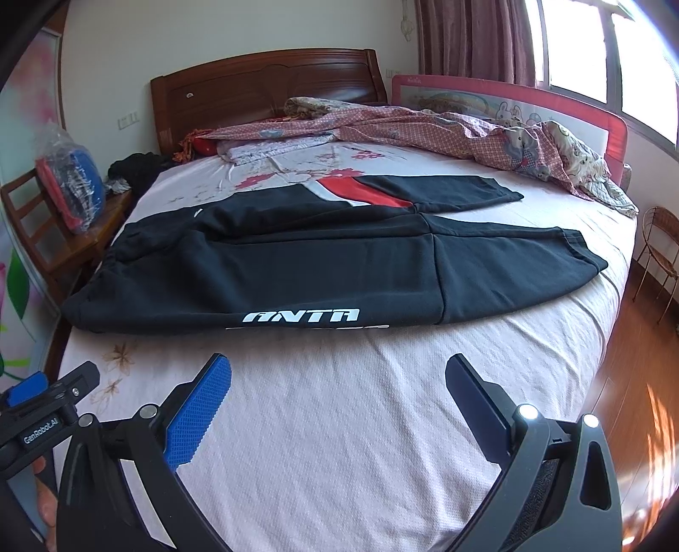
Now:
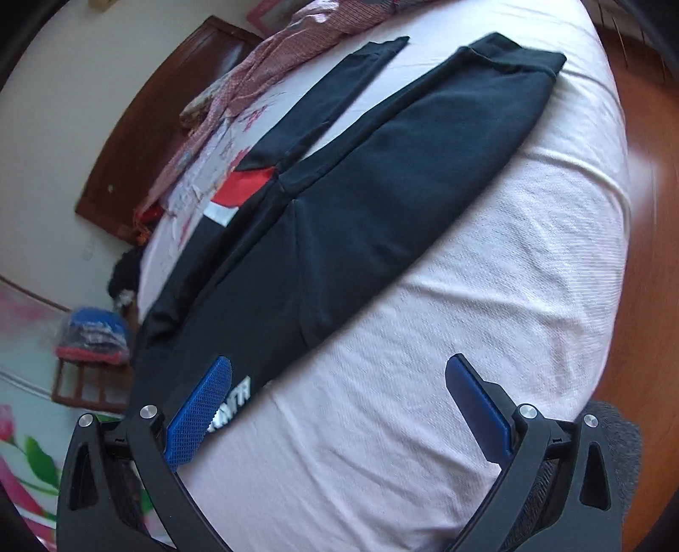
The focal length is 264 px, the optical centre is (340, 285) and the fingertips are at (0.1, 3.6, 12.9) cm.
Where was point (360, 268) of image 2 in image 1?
[486, 298]
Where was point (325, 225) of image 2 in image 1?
[461, 263]
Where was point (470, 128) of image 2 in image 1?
[550, 270]
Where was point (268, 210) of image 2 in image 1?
[403, 226]
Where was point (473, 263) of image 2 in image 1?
[540, 327]
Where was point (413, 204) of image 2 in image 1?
[518, 285]
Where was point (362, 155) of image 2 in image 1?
[487, 244]
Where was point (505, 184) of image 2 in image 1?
[559, 304]
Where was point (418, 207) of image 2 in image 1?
[521, 288]
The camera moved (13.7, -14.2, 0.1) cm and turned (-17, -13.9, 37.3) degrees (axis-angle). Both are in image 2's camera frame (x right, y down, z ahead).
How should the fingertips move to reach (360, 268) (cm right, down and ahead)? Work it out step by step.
Match in image 1: (486, 298)
Lens distortion: too large to triangulate
Estimated depth ≈ 17.6 cm
Right of the camera = (x − centre x) × depth ÷ focal length = (360 − 340) × 17.6 ÷ 264 = 1.3 cm
Down from the camera = (y − centre y) × depth ÷ focal length = (268 − 285) × 17.6 ÷ 264 = -1.1 cm
Offset = (right, down, depth) − fingertips = (1.3, -1.1, 17.6) − (0.1, 3.6, 12.9) = (1.2, -4.7, 4.7) cm
Between the fingers? no
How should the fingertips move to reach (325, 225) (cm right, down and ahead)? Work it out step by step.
Match in image 1: (461, 263)
Lens distortion: too large to triangulate
Estimated depth ≈ 20.8 cm
Right of the camera ≈ -1.2 cm
Down from the camera ≈ -4.9 cm
Offset = (right, down, depth) − fingertips = (-1.2, -4.9, 20.8) − (0.1, 3.6, 12.9) = (-1.3, -8.5, 7.9) cm
Between the fingers? no
